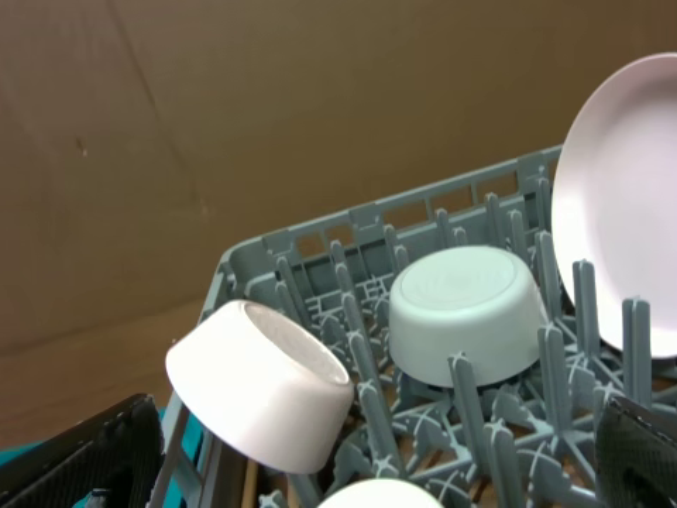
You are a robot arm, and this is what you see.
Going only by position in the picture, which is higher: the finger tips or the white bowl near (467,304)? In the picture, the white bowl near (467,304) appears higher than the finger tips.
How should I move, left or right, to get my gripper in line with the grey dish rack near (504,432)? Right, I think.
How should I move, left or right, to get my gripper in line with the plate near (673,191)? Right, I think.
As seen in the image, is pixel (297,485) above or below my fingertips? In the image, pixel (297,485) is below the fingertips.
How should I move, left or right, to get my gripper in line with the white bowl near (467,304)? Right, I think.
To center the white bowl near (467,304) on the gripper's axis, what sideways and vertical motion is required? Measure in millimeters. Go 55 mm right and 75 mm down.
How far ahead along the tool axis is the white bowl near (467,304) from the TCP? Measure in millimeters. 172 mm ahead.
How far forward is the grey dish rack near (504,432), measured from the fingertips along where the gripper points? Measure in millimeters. Around 75 mm forward.
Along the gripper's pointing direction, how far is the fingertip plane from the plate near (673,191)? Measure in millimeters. That'd be 208 mm.
